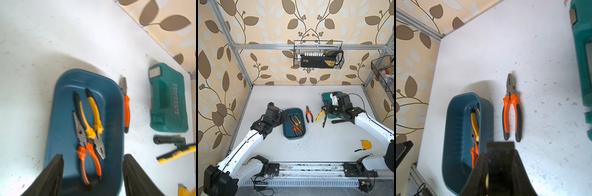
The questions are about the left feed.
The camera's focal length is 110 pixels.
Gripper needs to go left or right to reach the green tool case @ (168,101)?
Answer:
right
